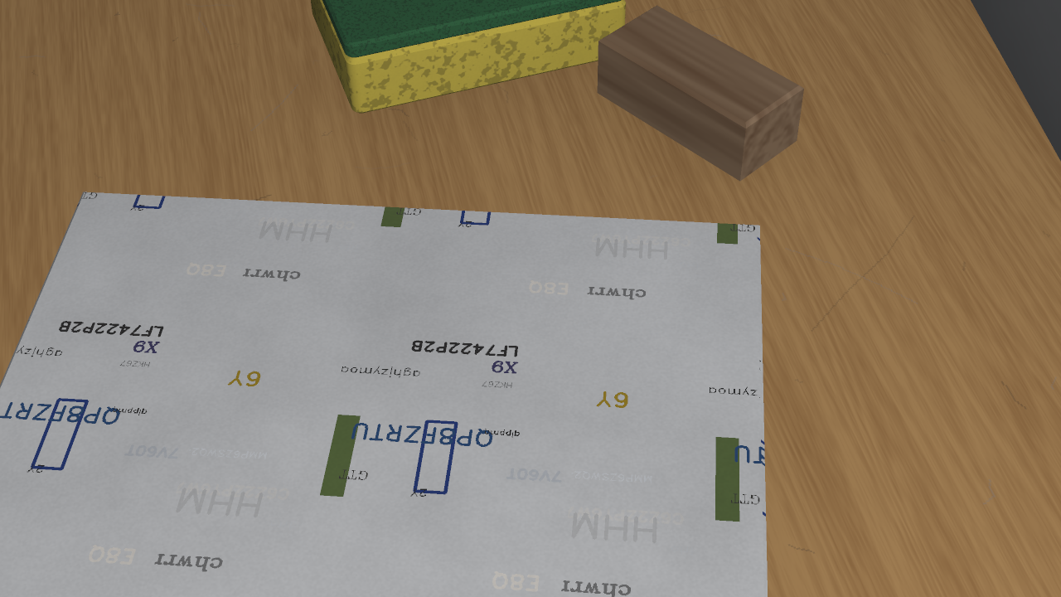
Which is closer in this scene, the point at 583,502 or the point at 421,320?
the point at 583,502

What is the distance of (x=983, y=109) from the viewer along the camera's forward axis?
0.515m

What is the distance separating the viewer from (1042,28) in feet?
1.641

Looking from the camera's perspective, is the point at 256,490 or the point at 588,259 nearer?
the point at 256,490

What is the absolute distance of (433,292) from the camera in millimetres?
367

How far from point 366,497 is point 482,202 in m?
0.178

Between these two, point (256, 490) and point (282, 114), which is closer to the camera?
point (256, 490)

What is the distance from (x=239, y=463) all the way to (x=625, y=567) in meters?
0.086

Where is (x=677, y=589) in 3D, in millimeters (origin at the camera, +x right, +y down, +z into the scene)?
(29, 58, 308)

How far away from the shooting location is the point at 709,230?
0.380 m

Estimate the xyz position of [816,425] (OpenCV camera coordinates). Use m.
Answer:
(0.078, 0.035, 0.422)

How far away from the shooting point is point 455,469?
0.330 meters

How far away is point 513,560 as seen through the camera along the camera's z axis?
12.35 inches

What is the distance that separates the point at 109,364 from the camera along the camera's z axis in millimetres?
352

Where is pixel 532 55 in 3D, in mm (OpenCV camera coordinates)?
(1, -82, 523)

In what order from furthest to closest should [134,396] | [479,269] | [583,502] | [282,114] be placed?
[282,114] > [479,269] > [134,396] > [583,502]

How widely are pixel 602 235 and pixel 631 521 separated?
8.5 cm

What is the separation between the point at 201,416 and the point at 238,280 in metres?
0.042

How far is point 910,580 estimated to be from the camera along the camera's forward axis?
0.387 m

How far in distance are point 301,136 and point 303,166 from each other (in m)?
0.015

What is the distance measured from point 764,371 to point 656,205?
74 millimetres

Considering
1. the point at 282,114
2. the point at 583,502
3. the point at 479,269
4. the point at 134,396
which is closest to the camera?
the point at 583,502

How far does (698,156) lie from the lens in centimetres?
50.1
